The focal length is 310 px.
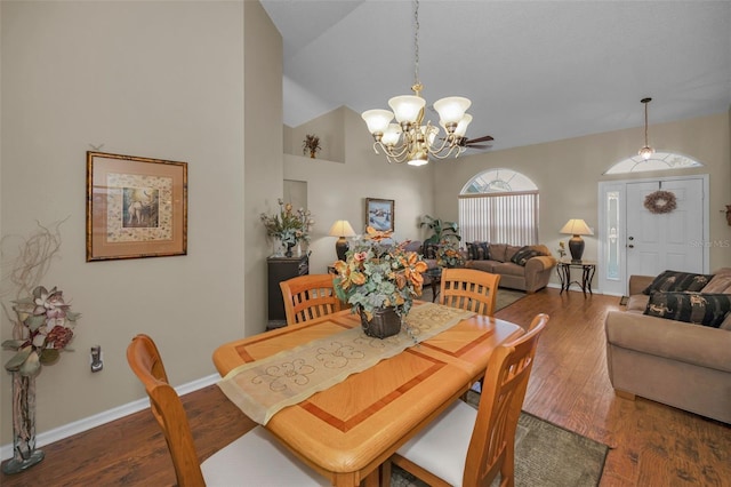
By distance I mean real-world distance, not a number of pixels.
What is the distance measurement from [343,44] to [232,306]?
11.6 ft

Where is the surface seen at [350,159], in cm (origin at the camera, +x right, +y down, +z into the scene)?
(-31, -168, 614)

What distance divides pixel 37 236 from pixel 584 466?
3399 mm

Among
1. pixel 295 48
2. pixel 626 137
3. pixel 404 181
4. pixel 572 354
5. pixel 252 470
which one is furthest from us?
pixel 404 181

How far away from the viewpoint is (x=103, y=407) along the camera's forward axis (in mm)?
2080

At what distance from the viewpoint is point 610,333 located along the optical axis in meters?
2.31

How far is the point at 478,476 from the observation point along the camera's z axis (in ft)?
3.26

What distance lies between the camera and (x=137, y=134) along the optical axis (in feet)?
7.04

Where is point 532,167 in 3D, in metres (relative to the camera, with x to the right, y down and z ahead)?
(3.55, -1.61, 6.54)

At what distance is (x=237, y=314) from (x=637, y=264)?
6.60m

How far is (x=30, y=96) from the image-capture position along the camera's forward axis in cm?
178

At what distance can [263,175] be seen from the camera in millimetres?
3059

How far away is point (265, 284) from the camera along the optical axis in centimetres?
324

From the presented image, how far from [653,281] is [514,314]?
1.63m

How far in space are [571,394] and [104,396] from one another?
3.41 metres

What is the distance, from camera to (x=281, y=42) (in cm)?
355

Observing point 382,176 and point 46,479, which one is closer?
point 46,479

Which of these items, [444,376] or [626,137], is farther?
[626,137]

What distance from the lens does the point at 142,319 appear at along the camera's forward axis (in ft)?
7.27

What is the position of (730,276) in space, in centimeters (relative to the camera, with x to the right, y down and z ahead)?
(334, 30, 281)

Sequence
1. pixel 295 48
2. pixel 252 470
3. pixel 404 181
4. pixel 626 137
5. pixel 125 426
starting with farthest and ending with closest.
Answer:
pixel 404 181 > pixel 626 137 > pixel 295 48 > pixel 125 426 > pixel 252 470

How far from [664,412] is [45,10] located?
4781 mm

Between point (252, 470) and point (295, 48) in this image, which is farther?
point (295, 48)
